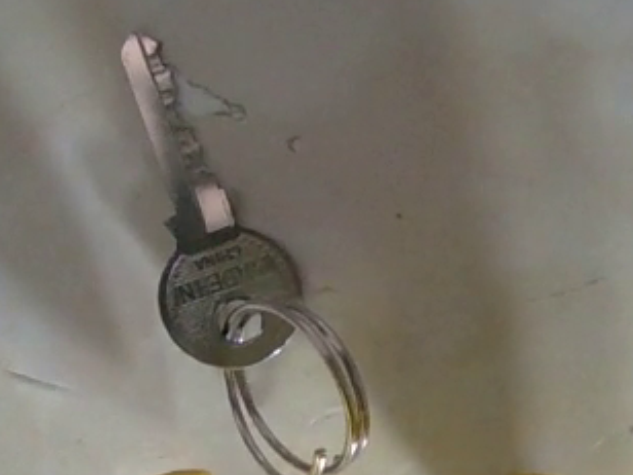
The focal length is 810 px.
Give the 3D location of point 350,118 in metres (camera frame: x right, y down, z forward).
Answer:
(0.004, -0.013, 0.089)

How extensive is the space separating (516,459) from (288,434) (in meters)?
0.027

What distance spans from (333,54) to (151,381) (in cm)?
4.6

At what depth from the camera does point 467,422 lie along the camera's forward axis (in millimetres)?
93

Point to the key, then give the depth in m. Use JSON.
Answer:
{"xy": [196, 208], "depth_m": 0.096}

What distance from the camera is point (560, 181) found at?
8.5 cm

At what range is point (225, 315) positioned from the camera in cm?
9.6

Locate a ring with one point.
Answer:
(360, 399)

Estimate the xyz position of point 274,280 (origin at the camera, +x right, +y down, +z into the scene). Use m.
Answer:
(-0.005, 0.005, 0.094)

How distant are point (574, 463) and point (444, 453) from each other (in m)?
0.015

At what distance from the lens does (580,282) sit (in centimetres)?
8.6

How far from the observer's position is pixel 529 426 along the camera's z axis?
91 mm

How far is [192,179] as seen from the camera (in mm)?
95

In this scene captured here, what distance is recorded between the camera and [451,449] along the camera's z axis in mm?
94

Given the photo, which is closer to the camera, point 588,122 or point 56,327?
point 588,122

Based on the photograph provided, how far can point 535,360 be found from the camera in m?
0.089

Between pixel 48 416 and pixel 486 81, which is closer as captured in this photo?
pixel 486 81
